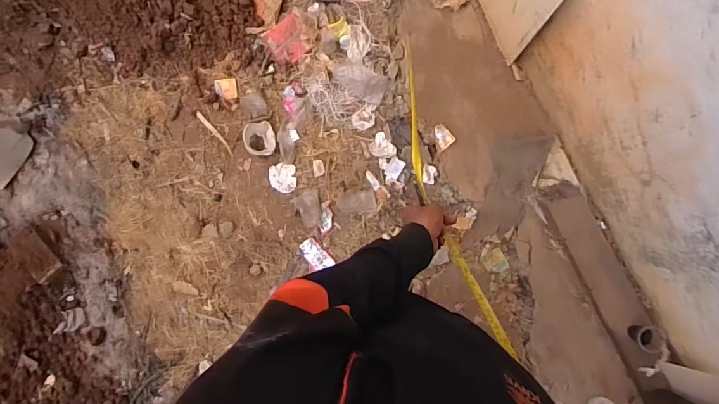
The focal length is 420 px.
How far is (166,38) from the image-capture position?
1.665 metres

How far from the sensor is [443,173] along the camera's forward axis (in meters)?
1.502

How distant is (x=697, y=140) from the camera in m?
0.858

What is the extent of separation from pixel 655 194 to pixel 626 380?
0.710 metres

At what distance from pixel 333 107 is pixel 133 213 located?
0.897 metres

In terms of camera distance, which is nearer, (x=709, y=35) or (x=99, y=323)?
(x=709, y=35)

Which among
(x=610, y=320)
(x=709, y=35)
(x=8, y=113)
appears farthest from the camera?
(x=8, y=113)

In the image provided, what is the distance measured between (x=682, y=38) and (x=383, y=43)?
3.323 ft

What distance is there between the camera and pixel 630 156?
1.100 m

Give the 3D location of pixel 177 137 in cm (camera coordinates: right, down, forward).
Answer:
(-73.1, -26.0, 168.6)

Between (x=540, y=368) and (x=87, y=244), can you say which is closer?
(x=540, y=368)

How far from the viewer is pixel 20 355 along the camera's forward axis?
1643 mm

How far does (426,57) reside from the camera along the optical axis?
1501 millimetres

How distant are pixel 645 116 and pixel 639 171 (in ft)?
0.586

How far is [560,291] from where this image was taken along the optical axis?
1.429m

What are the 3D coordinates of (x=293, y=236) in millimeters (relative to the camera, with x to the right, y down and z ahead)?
(-251, 131, 1603)

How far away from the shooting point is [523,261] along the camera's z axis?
1.452 m

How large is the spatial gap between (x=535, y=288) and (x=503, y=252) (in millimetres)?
157

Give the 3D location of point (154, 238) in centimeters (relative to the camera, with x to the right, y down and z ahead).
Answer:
(-80.7, 14.3, 165.5)

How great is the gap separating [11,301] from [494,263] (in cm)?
187.6

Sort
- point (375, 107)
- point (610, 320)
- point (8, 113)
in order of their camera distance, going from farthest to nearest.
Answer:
point (8, 113) → point (375, 107) → point (610, 320)

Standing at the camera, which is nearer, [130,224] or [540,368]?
[540,368]

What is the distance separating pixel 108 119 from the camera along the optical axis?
1.720 m
